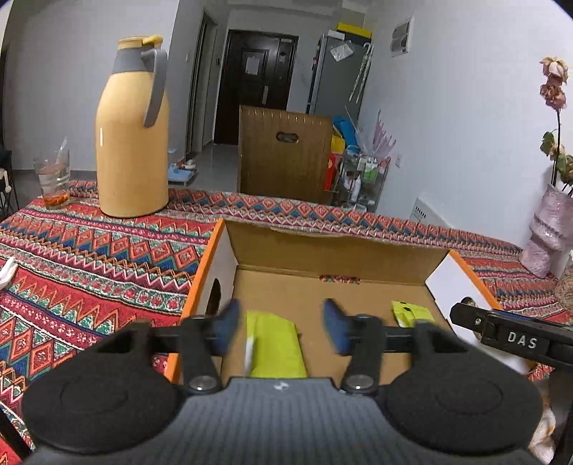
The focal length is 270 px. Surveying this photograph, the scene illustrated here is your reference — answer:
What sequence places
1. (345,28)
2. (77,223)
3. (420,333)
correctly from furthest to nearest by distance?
(345,28) > (77,223) > (420,333)

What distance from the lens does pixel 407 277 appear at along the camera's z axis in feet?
1.185

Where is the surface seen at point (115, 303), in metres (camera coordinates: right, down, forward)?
(-0.182, 0.070, 0.246)

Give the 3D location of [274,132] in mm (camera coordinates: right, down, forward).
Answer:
(-30, -420, 997)

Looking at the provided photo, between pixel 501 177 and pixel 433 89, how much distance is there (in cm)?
81.0

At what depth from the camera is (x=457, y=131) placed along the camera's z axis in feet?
3.489

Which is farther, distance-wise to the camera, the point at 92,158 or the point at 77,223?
the point at 92,158

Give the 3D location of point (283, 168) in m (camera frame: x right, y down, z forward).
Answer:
(0.004, -0.284, 1.049)

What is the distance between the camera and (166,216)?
17.14 inches

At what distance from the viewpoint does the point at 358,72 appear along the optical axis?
2423mm

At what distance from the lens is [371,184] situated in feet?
6.067

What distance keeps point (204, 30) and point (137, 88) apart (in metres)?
3.572

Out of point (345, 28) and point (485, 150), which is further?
point (345, 28)

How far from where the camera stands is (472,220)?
964 millimetres

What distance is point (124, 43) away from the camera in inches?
11.36

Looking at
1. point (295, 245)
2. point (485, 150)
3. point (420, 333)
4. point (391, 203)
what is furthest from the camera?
point (391, 203)

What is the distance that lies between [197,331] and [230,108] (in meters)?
4.792

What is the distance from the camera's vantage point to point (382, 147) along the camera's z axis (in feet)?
6.554

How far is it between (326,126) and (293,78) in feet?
12.089

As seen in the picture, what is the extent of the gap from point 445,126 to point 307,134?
81.7 centimetres

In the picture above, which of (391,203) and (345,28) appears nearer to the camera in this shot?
(391,203)

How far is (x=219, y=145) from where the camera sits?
4.327 meters

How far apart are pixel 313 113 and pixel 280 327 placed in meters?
2.849
